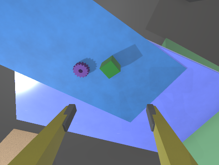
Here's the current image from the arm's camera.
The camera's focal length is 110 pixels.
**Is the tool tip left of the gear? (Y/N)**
N

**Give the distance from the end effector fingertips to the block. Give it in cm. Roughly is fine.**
18 centimetres

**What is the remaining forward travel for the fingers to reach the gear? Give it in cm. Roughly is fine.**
21 centimetres

